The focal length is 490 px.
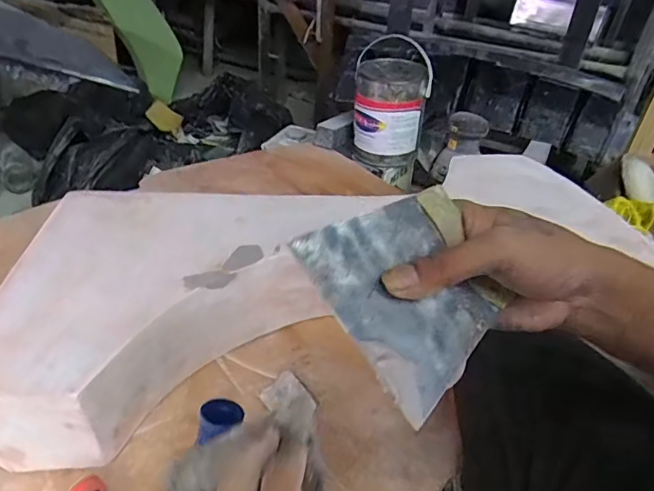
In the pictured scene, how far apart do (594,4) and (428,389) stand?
166.2 centimetres

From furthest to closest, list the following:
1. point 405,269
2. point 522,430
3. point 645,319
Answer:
point 522,430 > point 645,319 > point 405,269

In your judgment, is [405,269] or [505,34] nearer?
[405,269]

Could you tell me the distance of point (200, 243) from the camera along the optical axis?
65.7 cm

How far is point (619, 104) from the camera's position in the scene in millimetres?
1242

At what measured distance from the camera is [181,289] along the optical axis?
0.58m

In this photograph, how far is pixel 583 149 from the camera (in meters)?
1.29

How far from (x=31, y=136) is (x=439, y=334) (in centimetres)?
158.1

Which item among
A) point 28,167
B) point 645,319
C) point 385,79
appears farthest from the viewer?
point 28,167

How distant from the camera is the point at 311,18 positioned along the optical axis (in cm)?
159.7

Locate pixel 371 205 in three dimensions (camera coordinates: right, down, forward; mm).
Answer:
(70, -63, 778)

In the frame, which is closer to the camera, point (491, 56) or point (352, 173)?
point (352, 173)

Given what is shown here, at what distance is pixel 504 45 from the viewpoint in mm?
1421

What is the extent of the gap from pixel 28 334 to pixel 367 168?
2.664 ft

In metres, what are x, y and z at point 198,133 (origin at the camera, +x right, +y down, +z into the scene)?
(-0.409, -0.356, 1.568)

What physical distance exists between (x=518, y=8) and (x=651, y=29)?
0.37 metres

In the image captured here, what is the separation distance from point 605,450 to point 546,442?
49 mm

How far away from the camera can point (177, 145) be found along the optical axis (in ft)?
4.85

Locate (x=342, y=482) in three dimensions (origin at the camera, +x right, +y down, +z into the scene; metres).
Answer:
(0.017, 0.262, 0.546)

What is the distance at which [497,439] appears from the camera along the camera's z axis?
18.70 inches

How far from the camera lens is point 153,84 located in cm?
191.3

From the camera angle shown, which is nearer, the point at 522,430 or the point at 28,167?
the point at 522,430

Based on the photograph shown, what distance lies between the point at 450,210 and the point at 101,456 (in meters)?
0.47
